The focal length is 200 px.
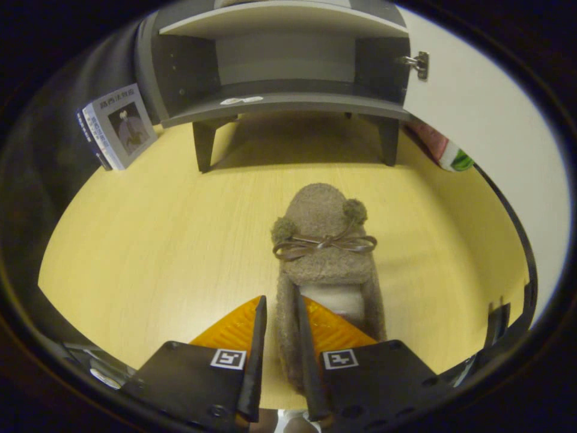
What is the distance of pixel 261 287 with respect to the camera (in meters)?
0.189

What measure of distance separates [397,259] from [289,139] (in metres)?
0.306

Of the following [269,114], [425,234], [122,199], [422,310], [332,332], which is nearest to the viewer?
[332,332]

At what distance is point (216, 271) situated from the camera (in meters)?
0.201

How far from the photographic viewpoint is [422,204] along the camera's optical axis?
24.9 centimetres

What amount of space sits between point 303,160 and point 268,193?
9.8cm

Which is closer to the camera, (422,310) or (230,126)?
(422,310)

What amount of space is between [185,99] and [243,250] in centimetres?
27.6

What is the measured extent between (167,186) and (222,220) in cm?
15.2

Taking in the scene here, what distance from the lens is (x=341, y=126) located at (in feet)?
1.287

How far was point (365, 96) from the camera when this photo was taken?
247mm

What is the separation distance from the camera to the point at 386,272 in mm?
192

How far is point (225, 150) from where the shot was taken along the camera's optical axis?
34.5 centimetres

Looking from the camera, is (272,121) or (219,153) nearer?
(219,153)

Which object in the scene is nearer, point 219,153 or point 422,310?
point 422,310

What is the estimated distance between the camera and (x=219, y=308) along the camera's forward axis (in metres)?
0.174

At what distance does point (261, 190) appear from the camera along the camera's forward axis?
27.2 centimetres

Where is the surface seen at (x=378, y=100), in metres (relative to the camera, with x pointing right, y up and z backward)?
(0.143, 0.217, -0.239)

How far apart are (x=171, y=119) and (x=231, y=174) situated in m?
0.140

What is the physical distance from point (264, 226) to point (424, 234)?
0.694 feet

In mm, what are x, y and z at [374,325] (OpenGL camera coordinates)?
(67, -96, -120)

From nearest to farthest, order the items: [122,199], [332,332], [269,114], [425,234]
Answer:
[332,332] → [425,234] → [122,199] → [269,114]

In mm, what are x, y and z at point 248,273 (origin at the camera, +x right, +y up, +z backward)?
(-43, -69, -199)
